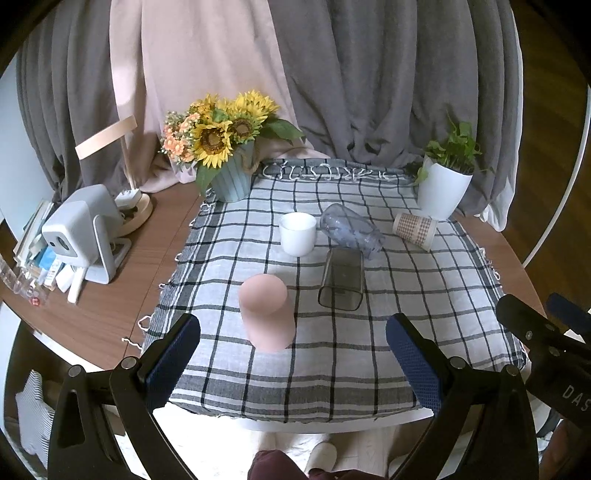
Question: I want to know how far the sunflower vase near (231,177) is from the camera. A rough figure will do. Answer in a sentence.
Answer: The camera is 51 centimetres from the sunflower vase near (231,177).

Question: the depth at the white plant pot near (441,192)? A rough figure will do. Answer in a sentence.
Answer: It's 46 centimetres away.

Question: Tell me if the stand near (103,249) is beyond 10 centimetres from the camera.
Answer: yes

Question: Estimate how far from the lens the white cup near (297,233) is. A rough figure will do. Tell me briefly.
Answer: Approximately 39 centimetres.

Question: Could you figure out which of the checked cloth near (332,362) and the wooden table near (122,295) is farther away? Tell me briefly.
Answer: Farther: the wooden table

